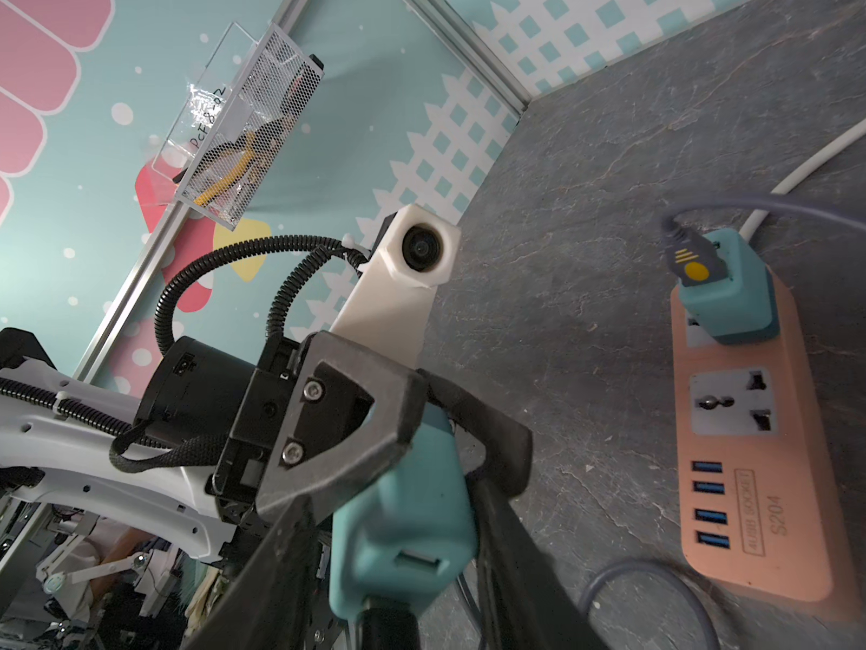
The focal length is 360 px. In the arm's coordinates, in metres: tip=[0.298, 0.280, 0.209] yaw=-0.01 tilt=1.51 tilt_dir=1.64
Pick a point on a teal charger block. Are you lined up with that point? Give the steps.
Teal charger block: pixel (403, 529)
Going straight down, the gripper lands at: (391, 522)
Offset right in the image ≈ 0.011 m
Offset up in the image ≈ -0.008 m
Image right, in the arm's axes = (cos(yaw), sin(yaw)) = (cos(-0.01), sin(-0.01)) = (1.000, -0.010)
Image up, in the arm's axes = (-sin(yaw), cos(yaw)) = (0.010, 1.000)
Move = offset right · image right + offset up · image up = 0.011 · (1.000, -0.010) + (-0.008) · (0.010, 1.000) = (0.011, -0.008) m
Target = tip + move = (0.298, 0.280) + (0.011, -0.008) = (0.309, 0.272) m
Length of the move = √(0.011² + (-0.008)²) = 0.014 m
Lined up (within 0.02 m)? 0.014 < 0.02, so yes
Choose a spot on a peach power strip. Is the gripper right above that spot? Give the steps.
Peach power strip: pixel (763, 526)
Going straight down, the gripper lands at: (391, 522)
Offset right in the image ≈ 0.050 m
Offset up in the image ≈ 0.036 m
Image right, in the arm's axes = (cos(yaw), sin(yaw)) = (cos(-0.01), sin(-0.01)) = (1.000, -0.010)
Image up, in the arm's axes = (-sin(yaw), cos(yaw)) = (0.010, 1.000)
Move = offset right · image right + offset up · image up = 0.050 · (1.000, -0.010) + 0.036 · (0.010, 1.000) = (0.050, 0.035) m
Target = tip + move = (0.298, 0.280) + (0.050, 0.035) = (0.348, 0.315) m
Length of the move = √(0.050² + 0.035²) = 0.061 m
Lined up (within 0.02 m)? 0.061 ≥ 0.02, so no
